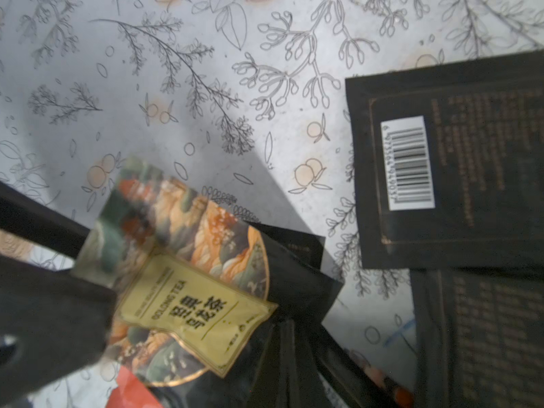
Q: Which is at less depth: point (x=272, y=33) or point (x=278, y=335)? Reply in plain English.
A: Of point (x=272, y=33) and point (x=278, y=335), the lower depth value goes to point (x=278, y=335).
Q: Find the depth of point (x=158, y=41). Reply in plain English.
A: The depth of point (x=158, y=41) is 5.2 inches.
Q: How far from the camera would you say point (x=119, y=42) is? Reply in plain English.
A: The estimated depth of point (x=119, y=42) from the camera is 5.5 inches.
Q: point (x=188, y=336) further than 2 inches from cam
Return a boolean.
A: True
Q: Point (x=158, y=41) to point (x=188, y=336), how far? Reply in plain English.
A: The distance from point (x=158, y=41) to point (x=188, y=336) is 5.6 inches.
